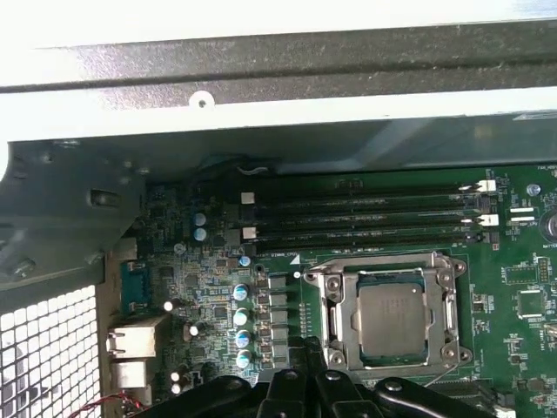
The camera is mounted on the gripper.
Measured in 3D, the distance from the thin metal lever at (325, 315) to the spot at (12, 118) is 18.2 cm.
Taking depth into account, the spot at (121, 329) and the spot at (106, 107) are 15.3 cm apart.
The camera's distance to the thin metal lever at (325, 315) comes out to 21.0 cm.
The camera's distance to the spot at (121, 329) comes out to 18.7 cm.
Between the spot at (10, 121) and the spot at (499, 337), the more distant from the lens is the spot at (499, 337).
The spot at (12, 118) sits 7.1 cm from the camera.
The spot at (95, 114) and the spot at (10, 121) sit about 1.8 cm from each other.
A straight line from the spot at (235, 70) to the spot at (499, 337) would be 23.5 cm long.
